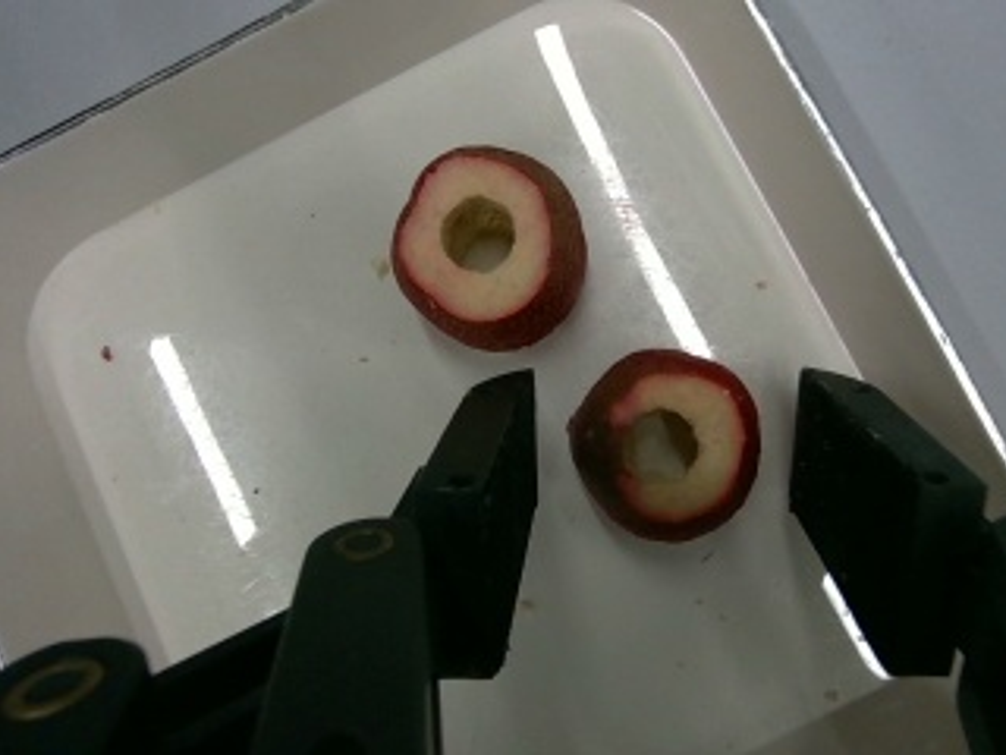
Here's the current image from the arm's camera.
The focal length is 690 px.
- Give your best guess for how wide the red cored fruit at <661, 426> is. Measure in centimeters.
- 2.7cm
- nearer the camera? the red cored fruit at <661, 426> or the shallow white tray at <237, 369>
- the red cored fruit
